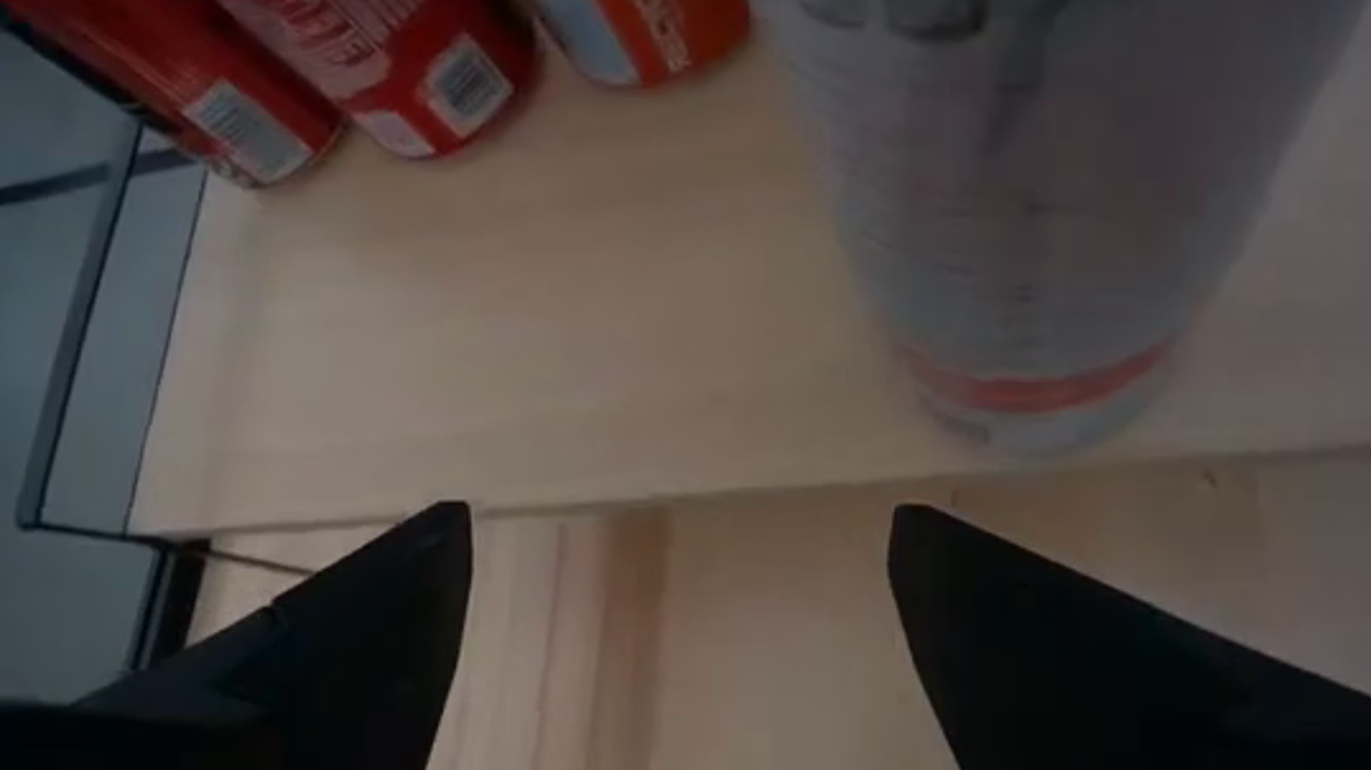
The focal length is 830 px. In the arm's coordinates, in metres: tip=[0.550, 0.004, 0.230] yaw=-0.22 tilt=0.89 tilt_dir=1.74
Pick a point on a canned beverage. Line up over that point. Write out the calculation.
Canned beverage: at (378, 11)
Where the gripper would land: (820, 641)
Error right in the image ≈ -0.078 m
Error up in the image ≈ 0.148 m
Image right, in the arm's axes = (cos(yaw), sin(yaw)) = (cos(-0.22), sin(-0.22)) = (0.976, -0.218)
Image up, in the arm's axes = (-sin(yaw), cos(yaw)) = (0.218, 0.976)
Move = error right × image right + error up × image up = -0.078 × (0.976, -0.218) + 0.148 × (0.218, 0.976) = (-0.044, 0.161) m
Target = tip + move = (0.550, 0.004) + (-0.044, 0.161) = (0.506, 0.165) m
Length of the move = √((-0.044)² + 0.161²) = 0.167 m
Lined up before the move (within 0.02 m)? 0.167 ≥ 0.02, so no
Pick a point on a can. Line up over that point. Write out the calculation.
Can: at (638, 1)
Where the gripper would land: (820, 641)
Error right in the image ≈ -0.017 m
Error up in the image ≈ 0.146 m
Image right, in the arm's axes = (cos(yaw), sin(yaw)) = (cos(-0.22), sin(-0.22)) = (0.976, -0.218)
Image up, in the arm's axes = (-sin(yaw), cos(yaw)) = (0.218, 0.976)
Move = error right × image right + error up × image up = -0.017 × (0.976, -0.218) + 0.146 × (0.218, 0.976) = (0.015, 0.146) m
Target = tip + move = (0.550, 0.004) + (0.015, 0.146) = (0.565, 0.150) m
Length of the move = √(0.015² + 0.146²) = 0.147 m
Lined up before the move (within 0.02 m)? 0.147 ≥ 0.02, so no
